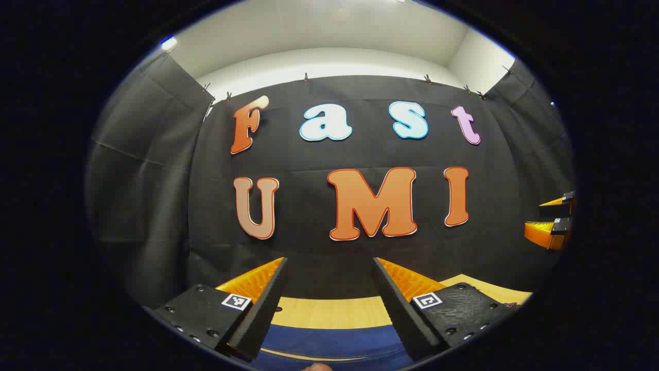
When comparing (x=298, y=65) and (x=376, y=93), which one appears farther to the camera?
(x=298, y=65)

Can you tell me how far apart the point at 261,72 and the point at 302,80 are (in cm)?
44.4

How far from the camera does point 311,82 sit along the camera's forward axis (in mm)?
743

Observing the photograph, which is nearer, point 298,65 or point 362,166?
point 362,166

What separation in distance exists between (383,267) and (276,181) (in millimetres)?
617

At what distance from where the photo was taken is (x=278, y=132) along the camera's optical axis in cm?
70.1

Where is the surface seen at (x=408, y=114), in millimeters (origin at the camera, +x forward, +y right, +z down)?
(644, 371, -397)

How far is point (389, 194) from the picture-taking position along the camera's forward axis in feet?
2.006

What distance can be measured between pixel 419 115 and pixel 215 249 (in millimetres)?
1285

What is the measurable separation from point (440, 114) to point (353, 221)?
0.759 meters

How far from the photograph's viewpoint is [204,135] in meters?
0.716

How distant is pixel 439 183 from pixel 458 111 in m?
0.544

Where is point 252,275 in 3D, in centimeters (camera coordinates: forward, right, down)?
(9.8, -5.8, 7.4)

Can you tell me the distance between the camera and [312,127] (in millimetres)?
684

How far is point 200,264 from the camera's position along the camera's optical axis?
22.95 inches

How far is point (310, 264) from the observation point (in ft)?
2.137

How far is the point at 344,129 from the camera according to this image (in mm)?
671

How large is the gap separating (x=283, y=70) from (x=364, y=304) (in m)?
1.635

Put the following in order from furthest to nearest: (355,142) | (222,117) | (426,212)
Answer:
(222,117), (355,142), (426,212)

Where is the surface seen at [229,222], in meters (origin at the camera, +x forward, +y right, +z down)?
(0.693, -0.494, 0.191)

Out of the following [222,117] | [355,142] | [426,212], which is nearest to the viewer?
[426,212]

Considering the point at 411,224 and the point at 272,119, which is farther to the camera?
the point at 272,119

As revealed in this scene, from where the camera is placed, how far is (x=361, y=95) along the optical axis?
0.694 metres
